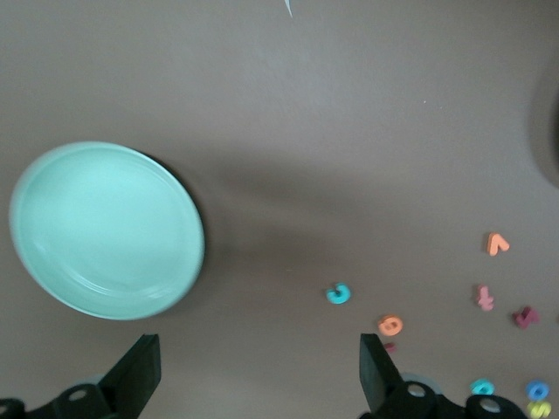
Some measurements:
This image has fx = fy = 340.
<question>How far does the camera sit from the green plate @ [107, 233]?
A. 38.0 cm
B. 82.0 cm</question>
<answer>A</answer>
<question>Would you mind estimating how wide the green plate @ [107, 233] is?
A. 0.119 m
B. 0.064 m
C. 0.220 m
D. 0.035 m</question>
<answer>C</answer>
